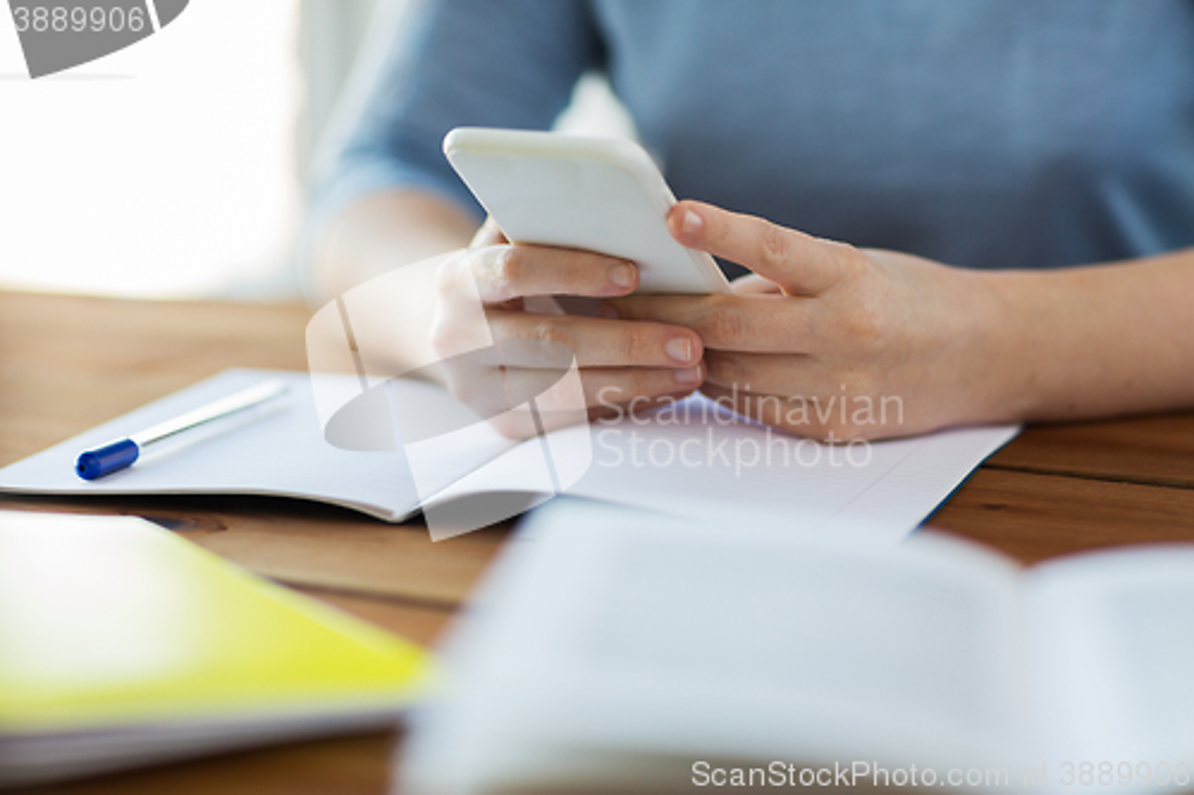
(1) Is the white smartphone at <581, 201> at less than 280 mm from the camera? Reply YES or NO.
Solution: NO
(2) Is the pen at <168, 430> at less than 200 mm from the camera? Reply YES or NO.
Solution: NO
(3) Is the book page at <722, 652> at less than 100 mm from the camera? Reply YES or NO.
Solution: NO
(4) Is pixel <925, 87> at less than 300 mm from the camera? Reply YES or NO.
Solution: NO
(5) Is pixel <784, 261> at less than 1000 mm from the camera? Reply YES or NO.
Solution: YES
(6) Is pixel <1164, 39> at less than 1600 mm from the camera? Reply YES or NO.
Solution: YES
